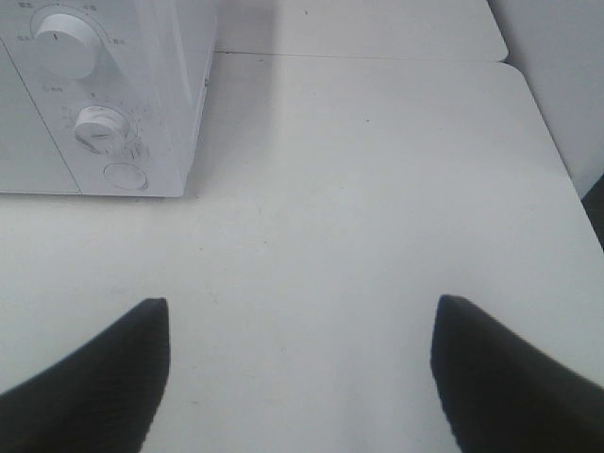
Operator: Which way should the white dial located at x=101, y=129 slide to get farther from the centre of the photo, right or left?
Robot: left
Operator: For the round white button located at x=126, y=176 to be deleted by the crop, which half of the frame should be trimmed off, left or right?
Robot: left
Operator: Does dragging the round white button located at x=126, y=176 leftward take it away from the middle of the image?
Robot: yes
